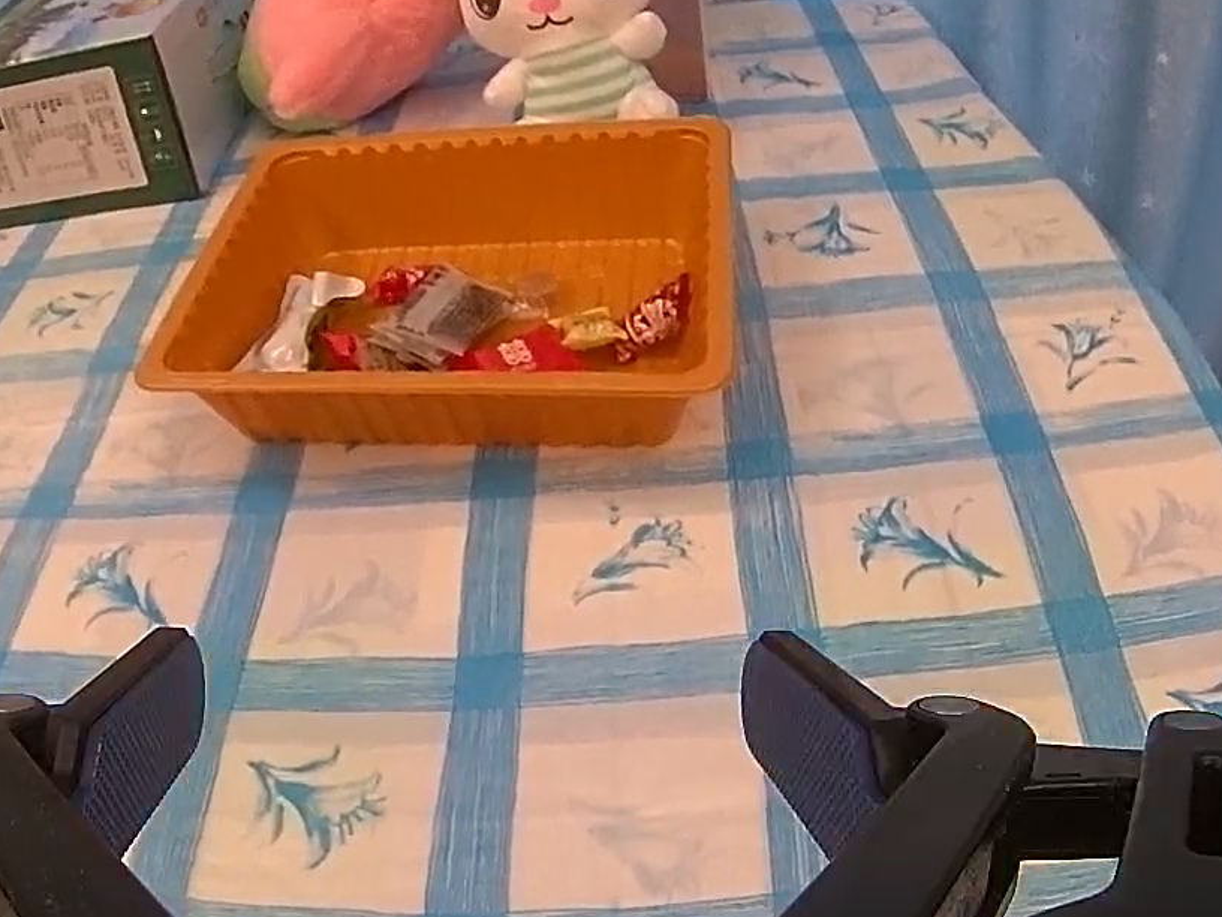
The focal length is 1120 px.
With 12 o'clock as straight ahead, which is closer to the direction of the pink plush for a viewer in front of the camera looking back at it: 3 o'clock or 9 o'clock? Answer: 3 o'clock
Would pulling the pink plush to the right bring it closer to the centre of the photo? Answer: yes
